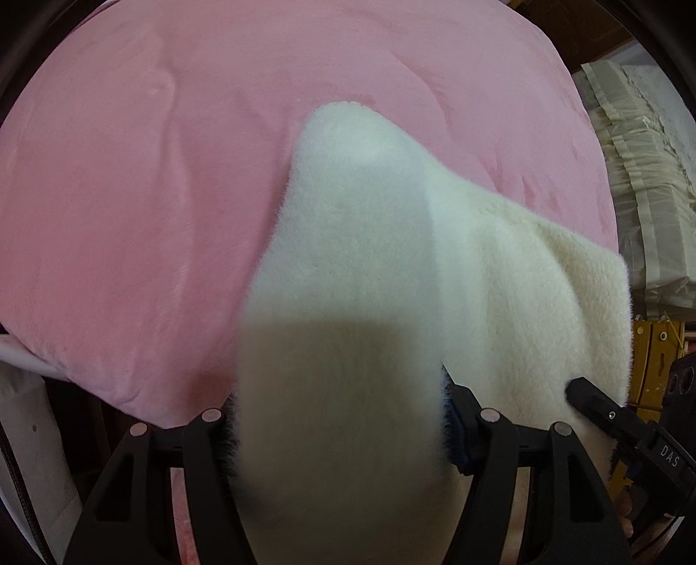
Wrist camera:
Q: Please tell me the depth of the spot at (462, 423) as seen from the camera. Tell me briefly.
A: About 7.7 centimetres.
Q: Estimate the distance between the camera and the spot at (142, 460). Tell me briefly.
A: 4.9 centimetres, roughly.
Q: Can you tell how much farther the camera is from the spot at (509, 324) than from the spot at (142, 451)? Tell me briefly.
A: Approximately 10.6 centimetres.
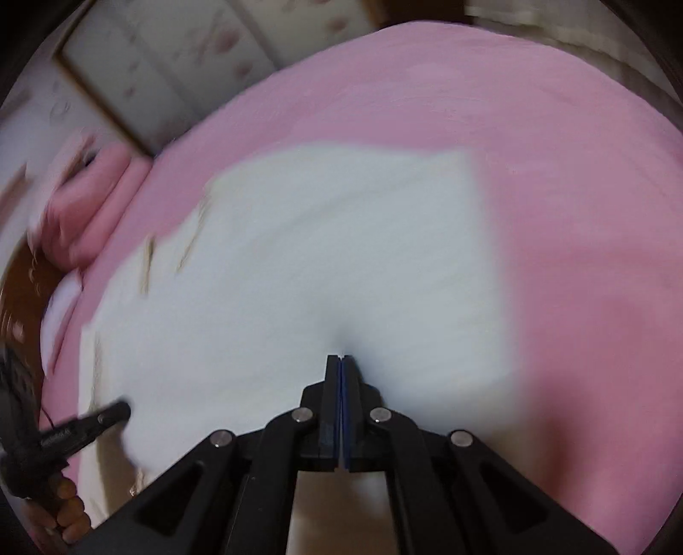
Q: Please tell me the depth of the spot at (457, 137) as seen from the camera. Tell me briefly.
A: About 15.8 centimetres.
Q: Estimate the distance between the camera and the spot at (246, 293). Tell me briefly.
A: 16.1 centimetres, roughly.
